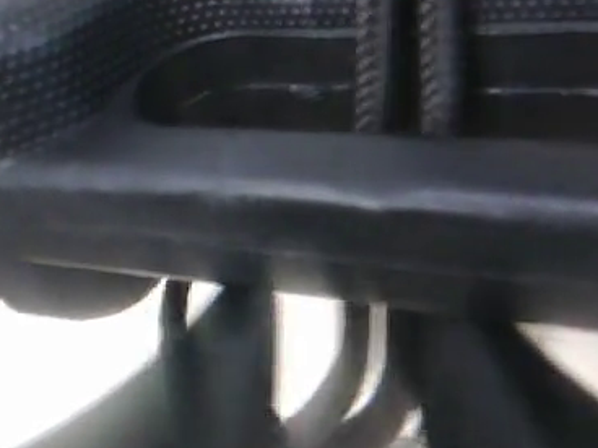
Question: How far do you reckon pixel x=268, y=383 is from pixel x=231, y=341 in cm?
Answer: 2 centimetres

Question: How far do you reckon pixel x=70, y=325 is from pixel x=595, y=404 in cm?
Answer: 29 centimetres

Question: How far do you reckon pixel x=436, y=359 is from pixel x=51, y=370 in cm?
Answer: 28 centimetres

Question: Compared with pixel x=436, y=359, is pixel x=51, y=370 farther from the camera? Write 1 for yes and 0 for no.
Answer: 1

